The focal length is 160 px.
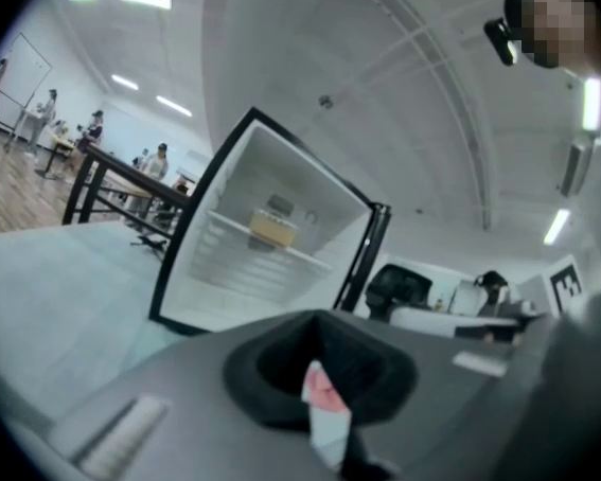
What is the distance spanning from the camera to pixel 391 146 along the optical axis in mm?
2341

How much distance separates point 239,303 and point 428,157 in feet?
11.034

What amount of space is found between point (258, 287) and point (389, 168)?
345.9 centimetres

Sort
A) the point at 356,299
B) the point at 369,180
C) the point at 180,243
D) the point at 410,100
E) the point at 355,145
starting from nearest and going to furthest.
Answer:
the point at 180,243
the point at 356,299
the point at 410,100
the point at 355,145
the point at 369,180

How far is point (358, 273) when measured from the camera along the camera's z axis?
0.401 meters

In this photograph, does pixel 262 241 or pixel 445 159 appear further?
pixel 445 159

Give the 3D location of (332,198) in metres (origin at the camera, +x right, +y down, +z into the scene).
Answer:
(0.090, -0.119, 0.438)

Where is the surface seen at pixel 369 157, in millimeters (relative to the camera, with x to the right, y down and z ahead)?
(1382, -1692, 2819)

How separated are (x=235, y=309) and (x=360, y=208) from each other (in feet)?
1.436

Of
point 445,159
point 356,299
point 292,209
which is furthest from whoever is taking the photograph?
point 445,159

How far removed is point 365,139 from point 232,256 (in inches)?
121.25

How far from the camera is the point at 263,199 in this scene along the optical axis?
19.46 inches

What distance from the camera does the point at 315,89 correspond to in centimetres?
181.9

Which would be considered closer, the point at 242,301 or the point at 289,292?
the point at 242,301

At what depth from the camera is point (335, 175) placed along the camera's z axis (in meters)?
0.357

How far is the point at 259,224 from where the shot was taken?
1.063ft

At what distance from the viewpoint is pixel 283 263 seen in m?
0.557

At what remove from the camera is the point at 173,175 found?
3.668 meters

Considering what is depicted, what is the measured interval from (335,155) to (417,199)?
2210mm

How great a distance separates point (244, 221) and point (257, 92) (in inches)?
117.44

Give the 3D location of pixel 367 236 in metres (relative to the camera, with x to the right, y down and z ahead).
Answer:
(0.184, -0.009, 0.419)

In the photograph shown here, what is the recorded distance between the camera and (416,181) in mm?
2742

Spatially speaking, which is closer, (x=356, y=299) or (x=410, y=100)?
(x=356, y=299)
